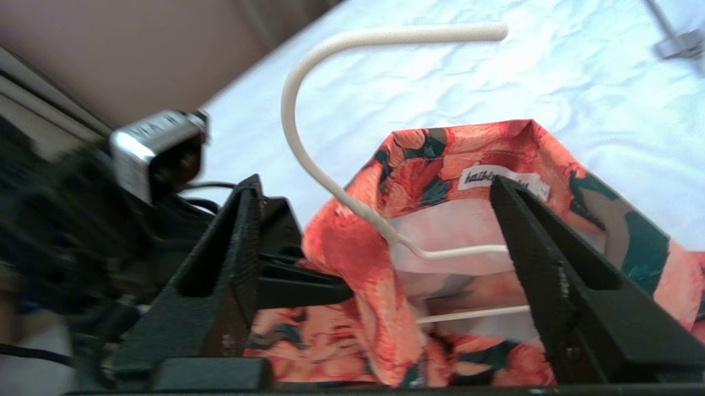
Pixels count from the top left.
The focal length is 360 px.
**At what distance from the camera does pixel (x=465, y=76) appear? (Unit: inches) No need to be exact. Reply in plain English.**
The camera is separated from pixel (x=465, y=76) by 24 inches.

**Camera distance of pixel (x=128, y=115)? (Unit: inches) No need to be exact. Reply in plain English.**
Pixel (x=128, y=115) appears at a camera distance of 50 inches.

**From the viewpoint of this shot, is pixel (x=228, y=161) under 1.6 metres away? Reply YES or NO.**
YES.

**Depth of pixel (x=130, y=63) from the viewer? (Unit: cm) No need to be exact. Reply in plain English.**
The camera is separated from pixel (x=130, y=63) by 119 centimetres.

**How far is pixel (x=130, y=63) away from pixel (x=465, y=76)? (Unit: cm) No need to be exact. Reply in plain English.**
Pixel (x=130, y=63) and pixel (x=465, y=76) sit about 114 centimetres from each other.

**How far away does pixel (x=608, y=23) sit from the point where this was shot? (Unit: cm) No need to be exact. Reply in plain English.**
In camera coordinates, pixel (x=608, y=23) has a depth of 57 centimetres.

